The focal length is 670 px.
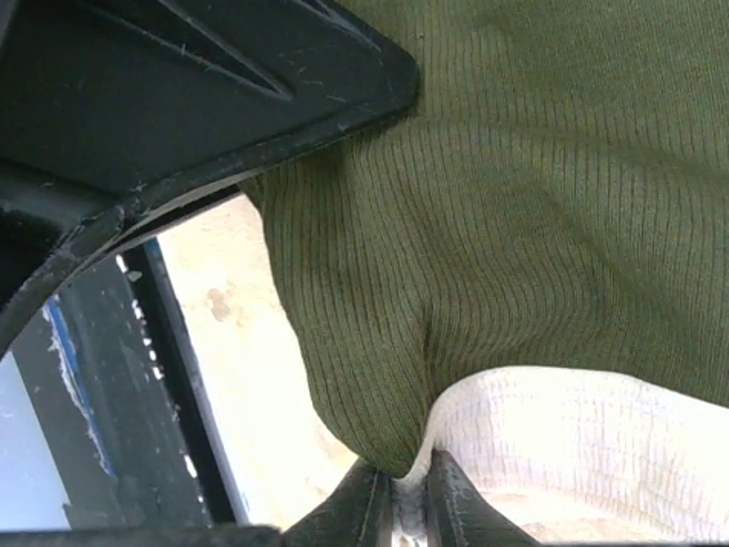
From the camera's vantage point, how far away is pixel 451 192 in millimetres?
142

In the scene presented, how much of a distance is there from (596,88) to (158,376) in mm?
213

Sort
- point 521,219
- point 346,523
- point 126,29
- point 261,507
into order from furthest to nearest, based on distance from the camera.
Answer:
point 261,507 → point 521,219 → point 126,29 → point 346,523

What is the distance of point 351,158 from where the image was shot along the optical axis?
0.148 m

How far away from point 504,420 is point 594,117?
70 millimetres

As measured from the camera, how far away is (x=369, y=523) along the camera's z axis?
95 millimetres

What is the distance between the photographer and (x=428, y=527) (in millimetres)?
123

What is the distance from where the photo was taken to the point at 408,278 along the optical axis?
5.49 inches

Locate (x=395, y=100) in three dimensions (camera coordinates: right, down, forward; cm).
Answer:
(0.7, -3.6, 14.2)

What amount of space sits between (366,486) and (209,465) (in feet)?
0.621

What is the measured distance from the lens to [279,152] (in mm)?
125

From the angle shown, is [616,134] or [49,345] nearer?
[616,134]

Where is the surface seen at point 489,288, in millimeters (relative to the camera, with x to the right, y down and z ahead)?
(27, 3, 142)

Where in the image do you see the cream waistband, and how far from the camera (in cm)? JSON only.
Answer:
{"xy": [680, 437], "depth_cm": 14.0}

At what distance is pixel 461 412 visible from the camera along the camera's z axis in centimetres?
14.9

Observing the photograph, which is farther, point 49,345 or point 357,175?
point 49,345

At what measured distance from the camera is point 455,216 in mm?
142

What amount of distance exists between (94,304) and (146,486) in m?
0.088

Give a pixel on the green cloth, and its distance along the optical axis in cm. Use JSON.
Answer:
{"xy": [680, 155], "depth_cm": 12.7}
